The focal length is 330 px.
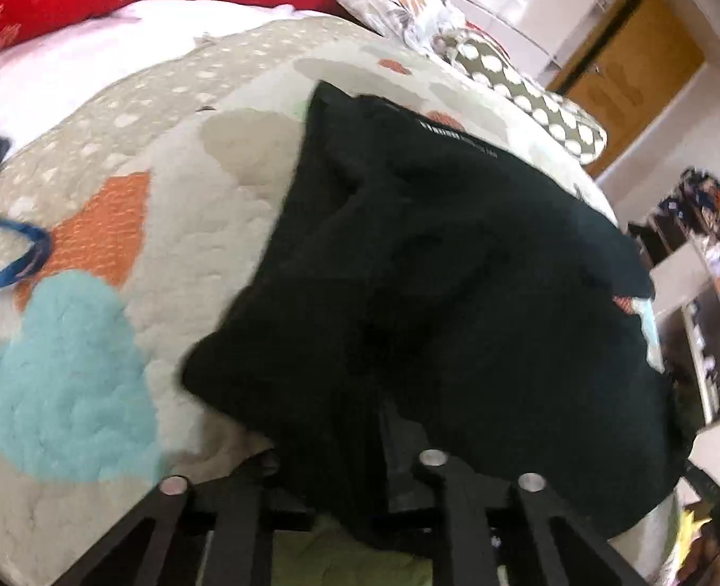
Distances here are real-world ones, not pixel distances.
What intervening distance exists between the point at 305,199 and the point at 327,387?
0.346ft

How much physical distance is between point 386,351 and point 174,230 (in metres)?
0.11

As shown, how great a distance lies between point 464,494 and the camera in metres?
0.06

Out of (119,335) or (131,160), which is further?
(131,160)

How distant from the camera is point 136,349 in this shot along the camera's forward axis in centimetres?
10.1

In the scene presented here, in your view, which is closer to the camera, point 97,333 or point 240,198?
point 97,333

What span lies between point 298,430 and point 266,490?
0.03m

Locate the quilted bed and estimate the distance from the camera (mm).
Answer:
[115, 138], 148 mm

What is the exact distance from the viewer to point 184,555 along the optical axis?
0.05m

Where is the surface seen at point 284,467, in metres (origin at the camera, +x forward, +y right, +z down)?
(0.081, -0.021, 0.048)

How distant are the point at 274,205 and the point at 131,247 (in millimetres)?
78

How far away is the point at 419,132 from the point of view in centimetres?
22.0

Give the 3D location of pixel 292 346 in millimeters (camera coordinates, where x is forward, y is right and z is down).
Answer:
(108, -23, 18)

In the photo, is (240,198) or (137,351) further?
(240,198)

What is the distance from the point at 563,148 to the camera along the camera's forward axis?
567 millimetres

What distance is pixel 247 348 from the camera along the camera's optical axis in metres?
0.10

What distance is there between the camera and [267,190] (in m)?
0.17

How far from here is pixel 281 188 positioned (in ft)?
0.57
